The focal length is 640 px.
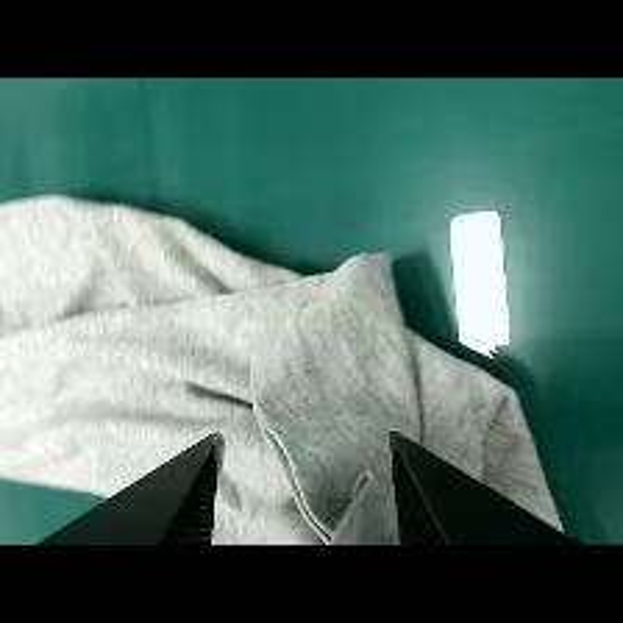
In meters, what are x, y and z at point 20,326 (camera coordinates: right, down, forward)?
(-0.142, -0.011, 0.363)

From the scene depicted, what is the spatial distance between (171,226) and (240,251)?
0.04 meters

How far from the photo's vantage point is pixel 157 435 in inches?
11.51

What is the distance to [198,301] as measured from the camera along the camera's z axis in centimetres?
27.8

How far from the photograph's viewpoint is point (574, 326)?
0.19 metres

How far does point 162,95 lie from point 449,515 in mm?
235

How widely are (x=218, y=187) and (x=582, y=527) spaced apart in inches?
7.39

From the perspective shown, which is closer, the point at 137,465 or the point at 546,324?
the point at 546,324

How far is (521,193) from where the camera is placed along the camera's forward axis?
198 mm

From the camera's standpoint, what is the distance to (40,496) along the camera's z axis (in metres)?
0.40

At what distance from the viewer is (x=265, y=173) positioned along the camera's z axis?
257mm

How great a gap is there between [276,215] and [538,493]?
0.459ft

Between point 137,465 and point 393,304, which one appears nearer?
point 393,304

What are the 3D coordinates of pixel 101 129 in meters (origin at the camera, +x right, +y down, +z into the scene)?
(-0.083, -0.107, 0.314)

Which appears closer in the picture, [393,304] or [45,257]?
[393,304]

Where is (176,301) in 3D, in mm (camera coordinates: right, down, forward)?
(-43, -20, 293)

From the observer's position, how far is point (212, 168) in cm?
27.4

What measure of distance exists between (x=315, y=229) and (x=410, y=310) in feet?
0.16

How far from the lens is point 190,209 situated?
28.5 cm

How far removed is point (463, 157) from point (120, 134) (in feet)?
0.56

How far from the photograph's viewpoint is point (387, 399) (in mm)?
198
